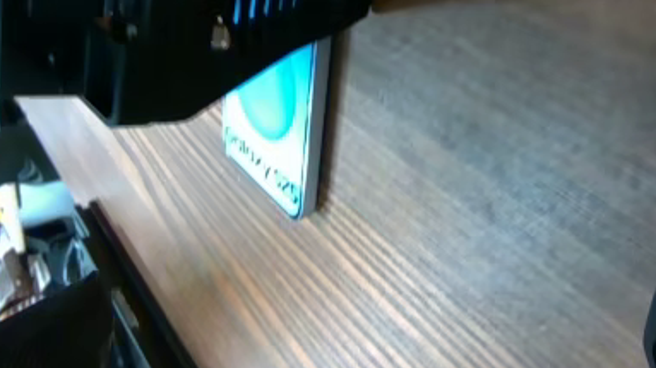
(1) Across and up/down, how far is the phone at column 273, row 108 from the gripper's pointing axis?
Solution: Left: 4.4 cm / down: 2.4 cm.
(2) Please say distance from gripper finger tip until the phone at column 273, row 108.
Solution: Approx. 14.3 cm.
